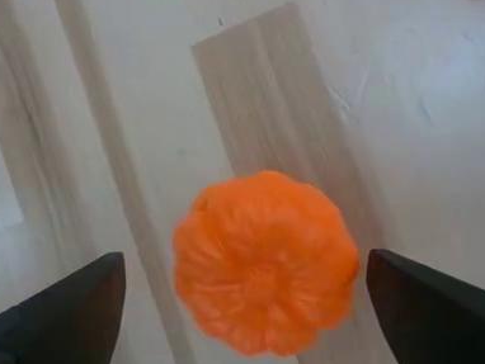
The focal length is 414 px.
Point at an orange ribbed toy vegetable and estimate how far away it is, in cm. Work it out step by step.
Pixel: (266, 264)
Edge pixels: (226, 182), (302, 350)
Span in the image = √((302 - 226)² + (350 - 182)²) = 184 px
Physical span ≈ 4.8 cm
Distance from the camera = focal length · physical span / span in the image = 414 · 4.8 / 184 = 10.8 cm
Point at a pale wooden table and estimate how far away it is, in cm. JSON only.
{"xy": [30, 117], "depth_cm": 16.2}
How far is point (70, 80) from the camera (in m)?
0.156
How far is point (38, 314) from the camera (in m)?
0.071
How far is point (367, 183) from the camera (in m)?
0.132
